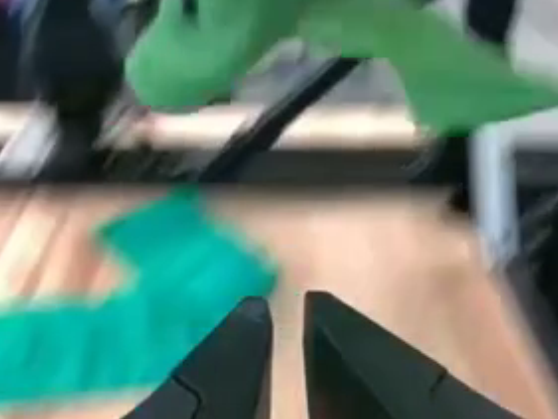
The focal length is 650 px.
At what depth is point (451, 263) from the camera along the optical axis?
21.62 inches

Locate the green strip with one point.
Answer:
[235,12]

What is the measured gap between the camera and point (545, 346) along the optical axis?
47.0 centimetres

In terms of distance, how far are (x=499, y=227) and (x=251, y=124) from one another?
23.6 centimetres

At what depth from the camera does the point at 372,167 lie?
2.145 feet

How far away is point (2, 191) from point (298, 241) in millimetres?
298

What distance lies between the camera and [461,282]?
0.529 m

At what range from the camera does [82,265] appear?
52.5 centimetres

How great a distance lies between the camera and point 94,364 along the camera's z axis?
0.431m

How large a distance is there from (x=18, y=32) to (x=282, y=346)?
6.765ft

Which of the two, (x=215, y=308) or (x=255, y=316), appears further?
(x=215, y=308)

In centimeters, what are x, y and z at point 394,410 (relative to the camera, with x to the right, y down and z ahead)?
(1.2, 2.1, 6.7)

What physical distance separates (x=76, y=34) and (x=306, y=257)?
0.272m

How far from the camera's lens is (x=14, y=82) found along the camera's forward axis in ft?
7.487

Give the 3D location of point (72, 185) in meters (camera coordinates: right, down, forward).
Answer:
(-0.204, -0.023, 0.619)

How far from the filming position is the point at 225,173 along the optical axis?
0.625m

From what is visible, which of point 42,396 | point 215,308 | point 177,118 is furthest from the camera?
point 177,118

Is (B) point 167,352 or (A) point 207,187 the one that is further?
(A) point 207,187
